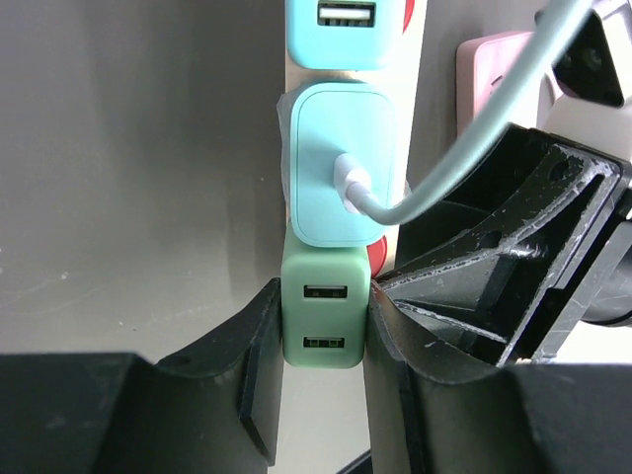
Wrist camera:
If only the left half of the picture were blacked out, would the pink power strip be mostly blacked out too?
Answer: no
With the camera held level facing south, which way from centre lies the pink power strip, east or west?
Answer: west
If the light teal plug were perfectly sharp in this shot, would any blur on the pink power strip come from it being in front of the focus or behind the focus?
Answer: behind the focus
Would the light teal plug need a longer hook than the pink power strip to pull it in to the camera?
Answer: no
